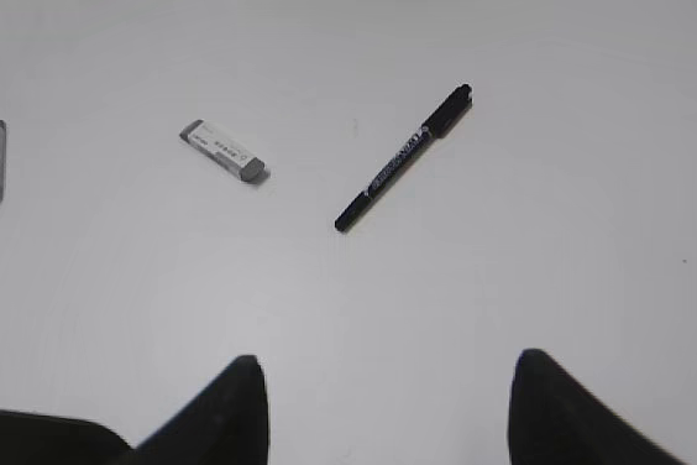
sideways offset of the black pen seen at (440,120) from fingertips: right: 1.5 inches
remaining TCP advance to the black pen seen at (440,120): 11.9 inches
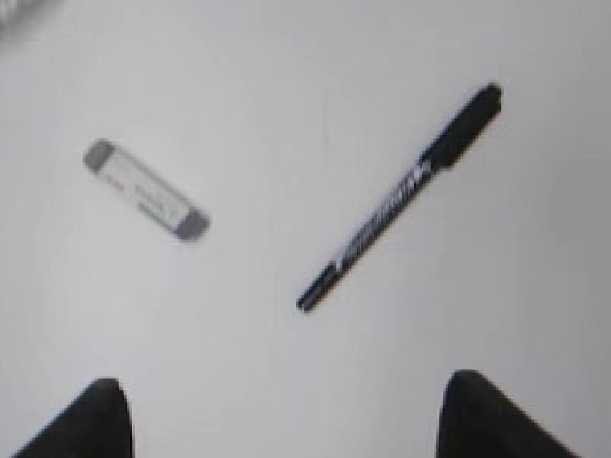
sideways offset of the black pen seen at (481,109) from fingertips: right: 3.6 inches
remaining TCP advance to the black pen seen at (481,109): 9.1 inches
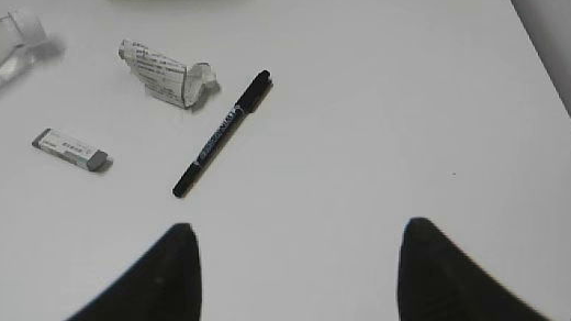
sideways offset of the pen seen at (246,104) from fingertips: left: 1.6 inches
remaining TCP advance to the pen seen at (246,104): 12.4 inches
